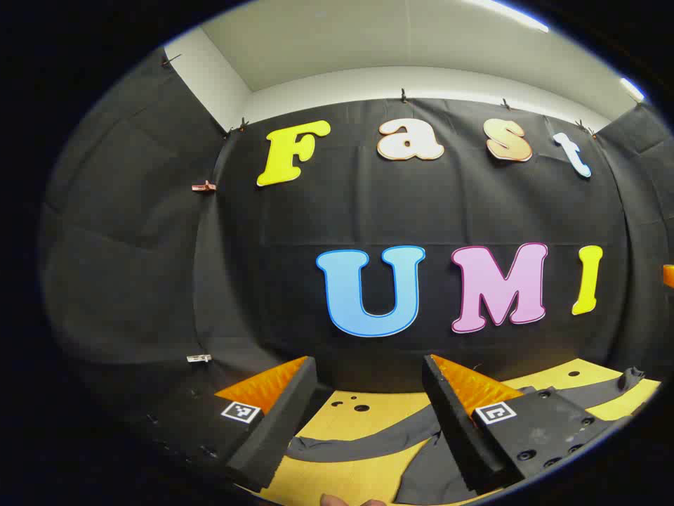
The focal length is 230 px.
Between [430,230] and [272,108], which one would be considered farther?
[272,108]

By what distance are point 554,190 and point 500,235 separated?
33.4 centimetres

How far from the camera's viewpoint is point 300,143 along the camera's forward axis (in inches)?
29.87

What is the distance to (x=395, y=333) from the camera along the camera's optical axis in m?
0.640

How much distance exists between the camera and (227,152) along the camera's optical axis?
841mm

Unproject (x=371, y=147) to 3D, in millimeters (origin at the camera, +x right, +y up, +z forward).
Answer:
(106, 422, 703)

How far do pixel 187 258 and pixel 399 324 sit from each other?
2.627ft

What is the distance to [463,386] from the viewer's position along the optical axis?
0.267 ft

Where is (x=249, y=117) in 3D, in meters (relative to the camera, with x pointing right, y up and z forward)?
(-0.473, 0.766, 0.876)

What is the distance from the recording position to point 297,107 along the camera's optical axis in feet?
2.711

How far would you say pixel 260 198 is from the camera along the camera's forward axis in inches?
30.24

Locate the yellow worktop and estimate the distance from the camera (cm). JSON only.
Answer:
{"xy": [343, 422], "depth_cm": 52.0}

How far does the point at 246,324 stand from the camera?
0.757 m

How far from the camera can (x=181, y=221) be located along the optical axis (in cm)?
69.8

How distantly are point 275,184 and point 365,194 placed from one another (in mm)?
328

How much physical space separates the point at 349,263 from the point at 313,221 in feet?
0.630

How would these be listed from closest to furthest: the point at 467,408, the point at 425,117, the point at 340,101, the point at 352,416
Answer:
the point at 467,408 → the point at 352,416 → the point at 425,117 → the point at 340,101

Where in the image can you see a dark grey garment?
(427, 464)

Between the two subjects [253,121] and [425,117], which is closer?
[425,117]
